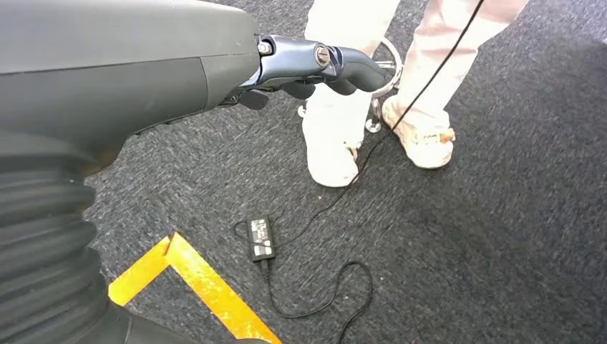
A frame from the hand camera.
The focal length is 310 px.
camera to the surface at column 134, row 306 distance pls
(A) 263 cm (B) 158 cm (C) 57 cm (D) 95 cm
C
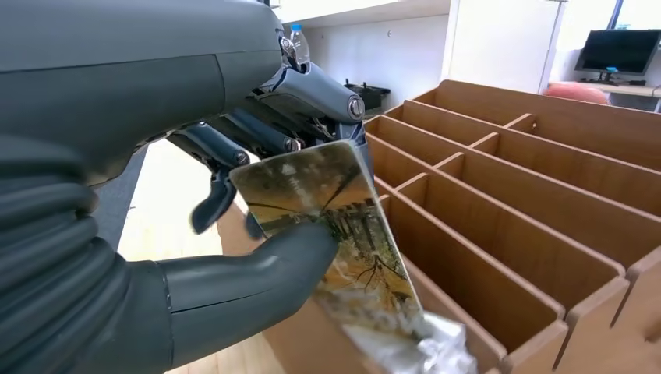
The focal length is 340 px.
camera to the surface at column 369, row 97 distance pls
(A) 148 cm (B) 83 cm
B
